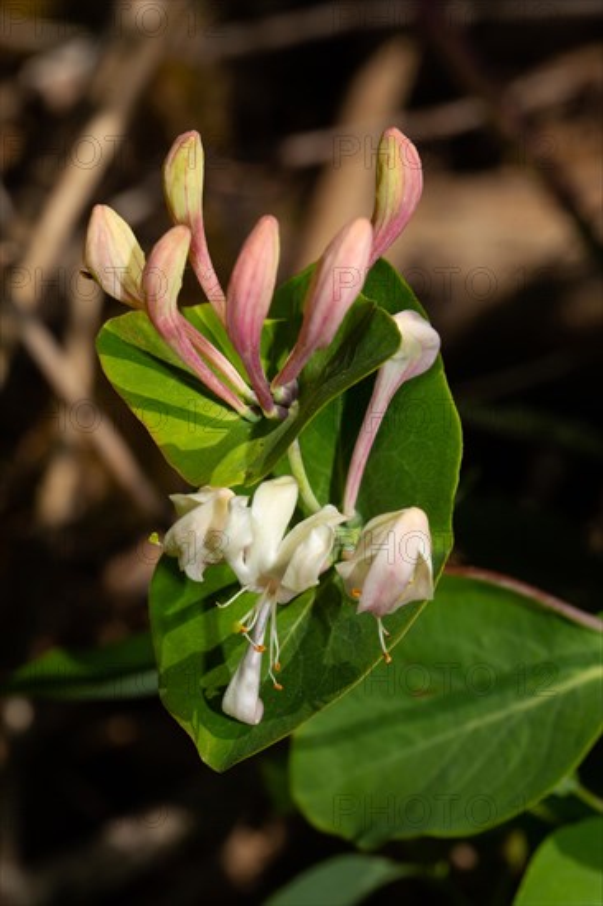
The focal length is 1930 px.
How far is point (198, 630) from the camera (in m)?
0.23
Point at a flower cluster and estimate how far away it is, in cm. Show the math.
Location: (269, 396)
Endpoints: (195, 134), (259, 717)
Span in the image = sqrt((259 - 195)**2 + (717 - 134)**2) = 587 px
Actual span ~ 6.6 cm
Depth = focal length * actual span / span in the image = 1930 * 6.6 / 587 = 21.7 cm
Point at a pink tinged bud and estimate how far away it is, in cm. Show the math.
Location: (386, 389)
Endpoints: (343, 509), (424, 318)
Span in the image = sqrt((424 - 343)**2 + (509 - 318)**2) = 207 px
Actual span ~ 2.4 cm
Depth = focal length * actual span / span in the image = 1930 * 2.4 / 207 = 22.4 cm
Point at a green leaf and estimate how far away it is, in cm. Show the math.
Location: (323, 608)
Endpoints: (210, 761), (417, 307)
Span in the image = sqrt((417 - 210)**2 + (761 - 307)**2) = 499 px
Actual span ~ 6.0 cm
Depth = focal length * actual span / span in the image = 1930 * 6.0 / 499 = 23.2 cm
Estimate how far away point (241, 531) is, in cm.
21.4
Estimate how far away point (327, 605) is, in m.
0.23
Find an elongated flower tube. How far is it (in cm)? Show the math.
Location: (271, 575)
Endpoints: (244, 720), (290, 480)
Span in the image = sqrt((290 - 244)**2 + (720 - 480)**2) = 244 px
Actual span ~ 2.8 cm
Depth = focal length * actual span / span in the image = 1930 * 2.8 / 244 = 22.1 cm
